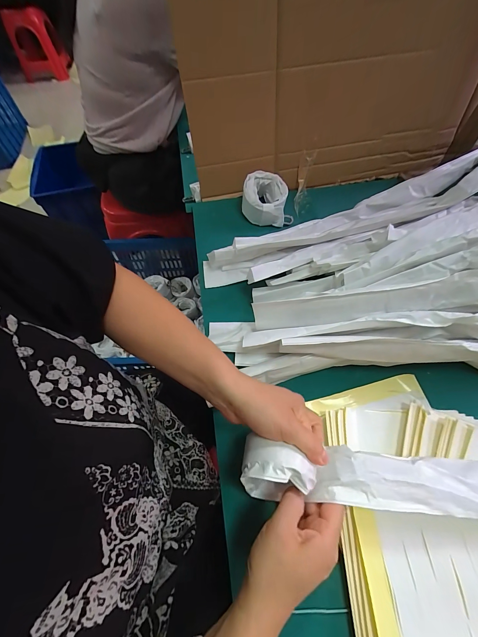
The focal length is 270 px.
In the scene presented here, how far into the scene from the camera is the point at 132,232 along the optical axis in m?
1.048

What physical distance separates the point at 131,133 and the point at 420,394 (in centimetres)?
95.6

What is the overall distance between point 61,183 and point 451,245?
1599mm

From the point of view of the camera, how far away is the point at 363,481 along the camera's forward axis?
0.860 ft

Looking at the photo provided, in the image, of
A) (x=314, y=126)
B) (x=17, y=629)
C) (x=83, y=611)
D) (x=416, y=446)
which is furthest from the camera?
(x=314, y=126)

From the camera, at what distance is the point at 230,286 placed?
0.478 metres

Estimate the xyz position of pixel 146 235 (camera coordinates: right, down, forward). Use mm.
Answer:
(-361, -327, 1057)

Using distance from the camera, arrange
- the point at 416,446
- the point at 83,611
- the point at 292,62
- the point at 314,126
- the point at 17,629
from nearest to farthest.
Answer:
1. the point at 17,629
2. the point at 83,611
3. the point at 416,446
4. the point at 292,62
5. the point at 314,126

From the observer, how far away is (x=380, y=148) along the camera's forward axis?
0.598 m

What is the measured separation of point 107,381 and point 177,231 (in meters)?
0.936

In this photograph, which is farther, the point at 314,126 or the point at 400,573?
the point at 314,126

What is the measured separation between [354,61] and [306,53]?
0.095 metres

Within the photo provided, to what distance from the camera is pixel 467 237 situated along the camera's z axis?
35.0cm

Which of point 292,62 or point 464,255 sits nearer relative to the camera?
point 464,255

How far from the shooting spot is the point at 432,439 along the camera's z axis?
0.341 metres

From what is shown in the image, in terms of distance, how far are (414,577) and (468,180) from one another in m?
0.652

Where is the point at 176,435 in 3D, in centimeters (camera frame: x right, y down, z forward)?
(-9.8, 18.3, 42.2)

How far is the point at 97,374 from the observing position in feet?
0.708

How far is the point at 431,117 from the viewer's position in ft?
1.852

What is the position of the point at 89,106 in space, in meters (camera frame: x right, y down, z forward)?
(-0.439, -0.624, 0.794)

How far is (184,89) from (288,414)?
57.1 cm

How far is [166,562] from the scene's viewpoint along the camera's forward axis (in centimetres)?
32.8

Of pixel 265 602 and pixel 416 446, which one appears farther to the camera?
pixel 416 446
